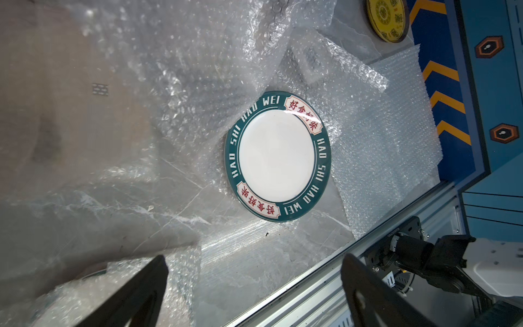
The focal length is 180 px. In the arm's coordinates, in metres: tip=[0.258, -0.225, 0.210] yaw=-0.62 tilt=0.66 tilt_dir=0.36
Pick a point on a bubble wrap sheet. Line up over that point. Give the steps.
Bubble wrap sheet: pixel (64, 307)
Spot straight below the gripper: (204, 206)
Error right in the image ≈ -0.142 m
Error up in the image ≈ -0.083 m
Image right, in the arm's axes = (cos(yaw), sin(yaw)) = (cos(-0.62), sin(-0.62)) = (0.814, -0.581)
Image up, in the arm's axes = (-sin(yaw), cos(yaw)) = (0.581, 0.814)
Move = error right × image right + error up × image up = -0.142 × (0.814, -0.581) + (-0.083) × (0.581, 0.814) = (-0.164, 0.015) m
New position = tip + move = (0.258, -0.225) + (-0.164, 0.015) = (0.094, -0.210) m
Distance to move = √((-0.164)² + 0.015²) = 0.165 m
Already lined up (within 0.02 m)? 0.165 ≥ 0.02, so no
